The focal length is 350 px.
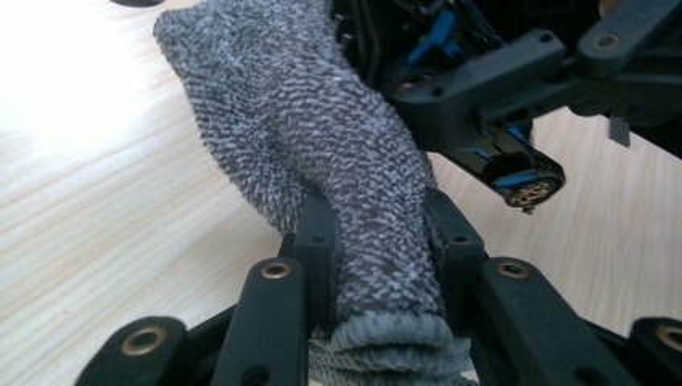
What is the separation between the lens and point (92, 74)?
0.773 ft

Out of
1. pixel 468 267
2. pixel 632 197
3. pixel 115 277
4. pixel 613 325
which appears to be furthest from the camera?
pixel 632 197

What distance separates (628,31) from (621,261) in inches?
9.63

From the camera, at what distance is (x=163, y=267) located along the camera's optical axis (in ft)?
0.569

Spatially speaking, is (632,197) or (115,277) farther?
(632,197)

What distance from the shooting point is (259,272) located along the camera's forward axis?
0.234ft

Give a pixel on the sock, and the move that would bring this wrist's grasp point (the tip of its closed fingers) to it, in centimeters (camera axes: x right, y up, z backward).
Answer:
(322, 137), offset (-1.5, 2.3, 1.8)

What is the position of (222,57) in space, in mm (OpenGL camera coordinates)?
(-37, 42, -108)

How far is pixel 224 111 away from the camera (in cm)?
10.6

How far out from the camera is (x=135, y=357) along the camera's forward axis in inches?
2.08

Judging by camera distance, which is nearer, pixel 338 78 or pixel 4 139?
pixel 338 78

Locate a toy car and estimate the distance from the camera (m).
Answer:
(483, 103), 0.088 m

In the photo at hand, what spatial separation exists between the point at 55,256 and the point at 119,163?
0.061 meters

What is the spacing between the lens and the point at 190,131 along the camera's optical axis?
0.749 feet

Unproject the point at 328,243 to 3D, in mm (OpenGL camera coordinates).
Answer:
(-3, -11, -78)

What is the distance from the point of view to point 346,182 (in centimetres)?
9.3

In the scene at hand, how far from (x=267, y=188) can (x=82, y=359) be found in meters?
0.117

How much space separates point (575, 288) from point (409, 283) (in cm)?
20.9

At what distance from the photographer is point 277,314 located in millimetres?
59
